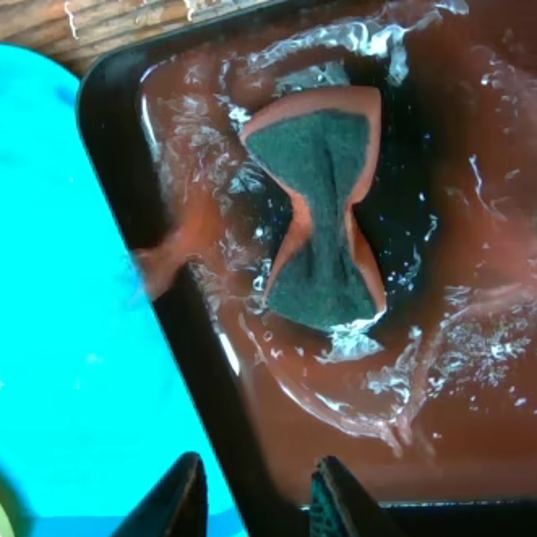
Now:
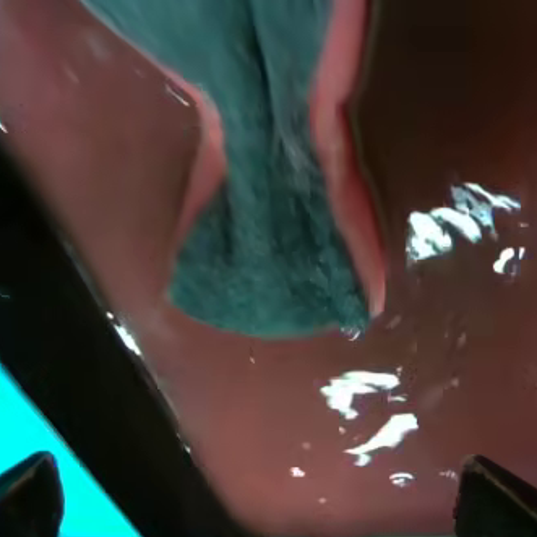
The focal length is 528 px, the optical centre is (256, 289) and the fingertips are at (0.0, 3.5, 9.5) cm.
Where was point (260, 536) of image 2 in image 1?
[288, 501]
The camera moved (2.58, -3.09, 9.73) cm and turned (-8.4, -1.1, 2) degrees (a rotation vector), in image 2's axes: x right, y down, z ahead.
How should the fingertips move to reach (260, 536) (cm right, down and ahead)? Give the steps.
In image 1: (288, 501)
Lens distortion: small
Without the rotation = (288, 501) rotated by (8.4, 1.1, -2) degrees = (302, 414)
Disparity in y = 414 - 536 = -122 px
Pixels from centre = 414 - 289 = 125 px
Depth = (focal length * move down - pixels from centre * move ahead) / disparity = (528 * (-3.09) - 125 * 9.73) / (-122) = (-1631.52 - 1216.25) / (-122) = -2847.77 / (-122) = 23.3 cm
Right of the camera = (x - centre x) * depth / focal length = (260 - 256) * 23.3 / 528 = 0.2 cm
Down from the camera = (y - centre y) * depth / focal length = (536 - 289) * 23.3 / 528 = 10.9 cm
Offset = (right, down, depth) - fingertips = (0.2, 10.9, 23.3) - (0.0, 3.5, 9.5) = (0.2, 7.4, 13.8) cm
Is that point where the fingertips would close? no
